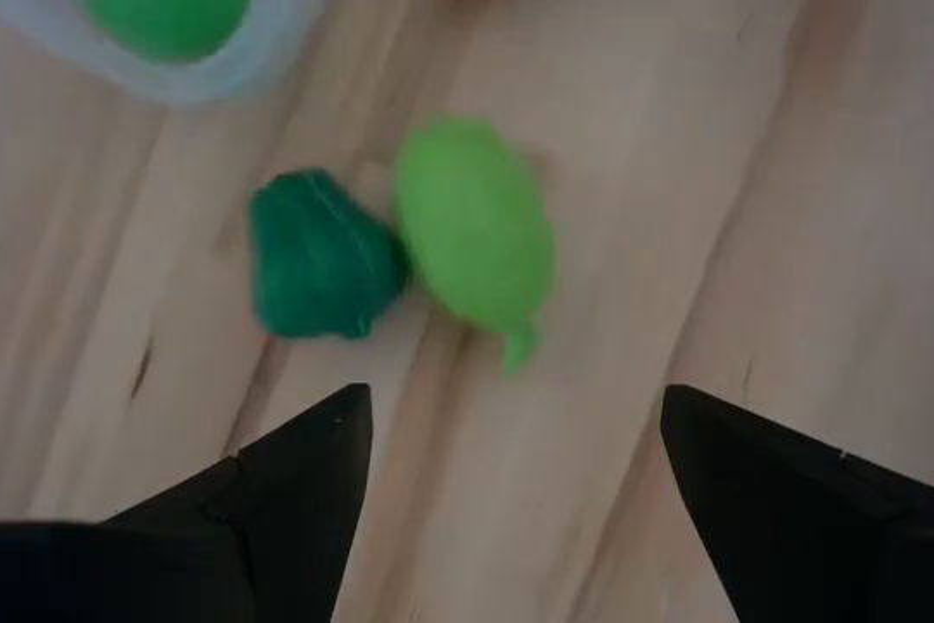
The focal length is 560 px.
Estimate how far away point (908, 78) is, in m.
0.214
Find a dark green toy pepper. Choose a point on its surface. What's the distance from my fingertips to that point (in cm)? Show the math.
Where the fingertips would meet: at (519, 415), depth ≈ 11.0 cm
Dark green toy pepper: at (331, 269), depth ≈ 16.9 cm
Forward = object depth - fingertip depth = 16.9 - 11.0 = 5.9 cm
Right of the fingertips ≈ -5.1 cm
Down from the fingertips ≈ -3.4 cm
Distance = √(forward² + right² + down²) = √(5.9² + (-5.1)² + (-3.4)²) = 8.5 cm
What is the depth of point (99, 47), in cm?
13.1
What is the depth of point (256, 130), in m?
0.199
